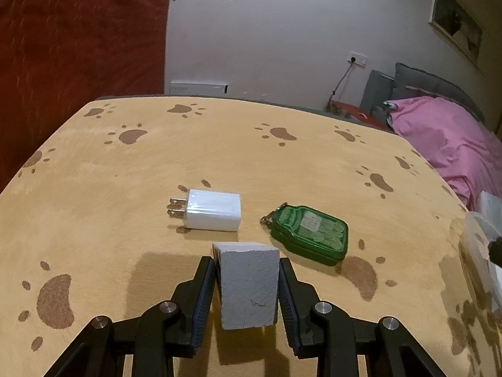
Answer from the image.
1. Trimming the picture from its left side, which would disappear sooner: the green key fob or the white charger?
The white charger.
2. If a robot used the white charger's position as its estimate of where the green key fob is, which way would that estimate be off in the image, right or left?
Left.
